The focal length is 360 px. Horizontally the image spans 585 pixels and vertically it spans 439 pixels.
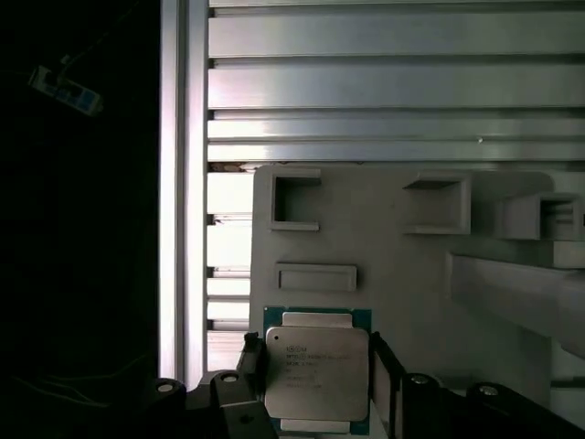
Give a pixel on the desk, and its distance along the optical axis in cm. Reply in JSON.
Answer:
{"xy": [366, 87], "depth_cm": 27.0}

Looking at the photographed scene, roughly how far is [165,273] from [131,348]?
3.223ft

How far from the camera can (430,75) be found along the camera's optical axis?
0.267 metres

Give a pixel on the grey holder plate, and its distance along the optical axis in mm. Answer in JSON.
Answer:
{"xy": [411, 275], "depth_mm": 260}

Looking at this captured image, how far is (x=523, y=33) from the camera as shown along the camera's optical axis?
10.39 inches

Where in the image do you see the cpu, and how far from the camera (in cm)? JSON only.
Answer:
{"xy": [317, 377], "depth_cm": 14.8}

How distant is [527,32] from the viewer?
0.264 meters

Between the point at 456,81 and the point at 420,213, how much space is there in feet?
0.337

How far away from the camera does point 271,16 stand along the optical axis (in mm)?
275

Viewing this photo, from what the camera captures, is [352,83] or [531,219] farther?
[352,83]

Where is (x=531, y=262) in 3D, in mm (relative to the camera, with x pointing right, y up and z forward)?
(174, -26, 259)

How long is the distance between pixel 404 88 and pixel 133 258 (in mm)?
1024

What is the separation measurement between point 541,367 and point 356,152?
20.4 cm

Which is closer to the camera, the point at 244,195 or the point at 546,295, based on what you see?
the point at 546,295

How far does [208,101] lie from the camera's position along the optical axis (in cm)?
27.6

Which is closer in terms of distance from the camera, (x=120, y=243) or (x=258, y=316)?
(x=258, y=316)

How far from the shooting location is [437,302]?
26.0 centimetres

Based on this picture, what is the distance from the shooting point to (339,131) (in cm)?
27.1

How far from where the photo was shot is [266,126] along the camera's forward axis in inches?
10.77

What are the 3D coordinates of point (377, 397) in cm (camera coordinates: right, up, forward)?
(3.3, -6.4, 13.6)
